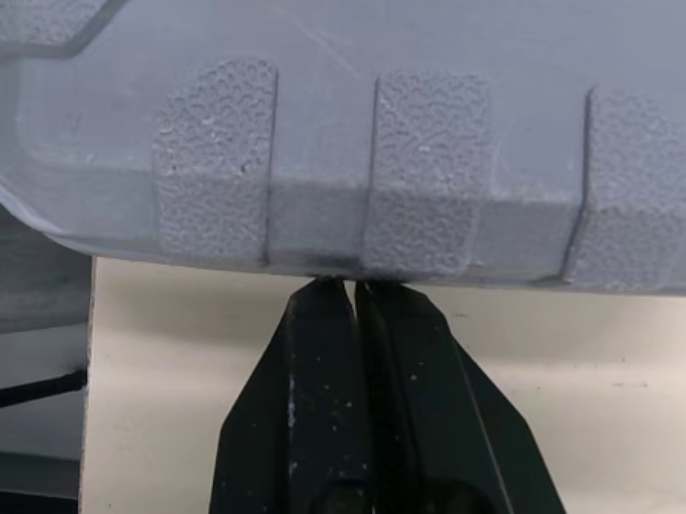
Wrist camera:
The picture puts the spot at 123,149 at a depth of 7 cm.
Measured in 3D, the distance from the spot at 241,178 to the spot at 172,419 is 7 cm.
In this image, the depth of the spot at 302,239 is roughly 7 cm.
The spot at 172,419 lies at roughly 12 cm from the camera.
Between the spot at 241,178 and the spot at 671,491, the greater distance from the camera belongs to the spot at 671,491.
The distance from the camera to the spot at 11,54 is 7 cm.
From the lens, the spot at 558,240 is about 7 cm away.
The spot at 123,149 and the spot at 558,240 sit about 5 cm from each other.
